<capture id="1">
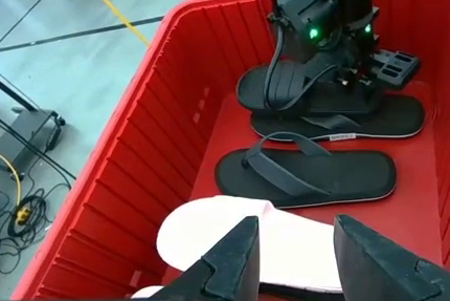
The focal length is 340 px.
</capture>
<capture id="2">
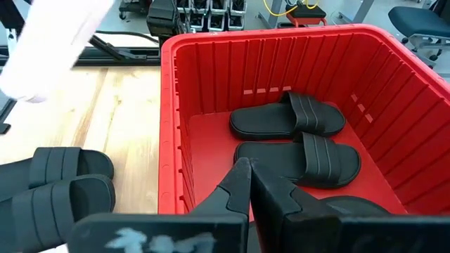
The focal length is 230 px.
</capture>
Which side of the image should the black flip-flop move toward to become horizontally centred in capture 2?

right

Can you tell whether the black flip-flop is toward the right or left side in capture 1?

right

